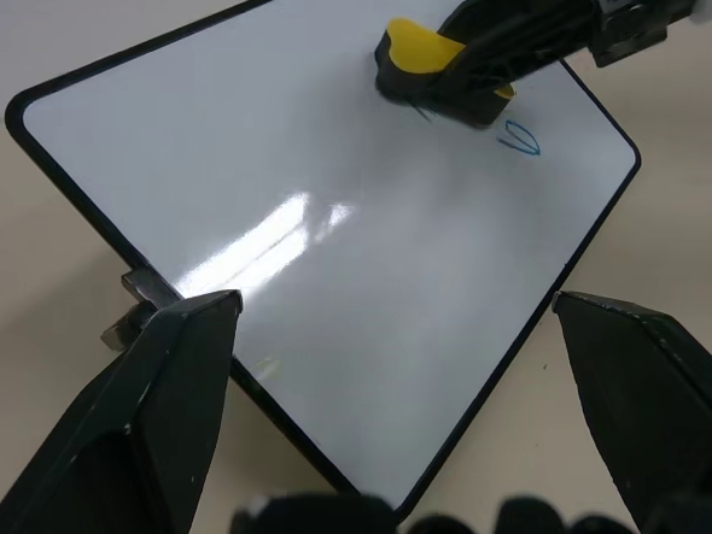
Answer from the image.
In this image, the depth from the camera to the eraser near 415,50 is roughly 8.2 inches.
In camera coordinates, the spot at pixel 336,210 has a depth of 7.5 inches.
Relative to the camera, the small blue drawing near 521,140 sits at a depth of 9.8 inches.
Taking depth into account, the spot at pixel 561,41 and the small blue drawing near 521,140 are 2.4 inches apart.
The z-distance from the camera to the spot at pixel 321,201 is 7.4 inches.
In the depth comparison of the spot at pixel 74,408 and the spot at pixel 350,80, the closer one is the spot at pixel 74,408.
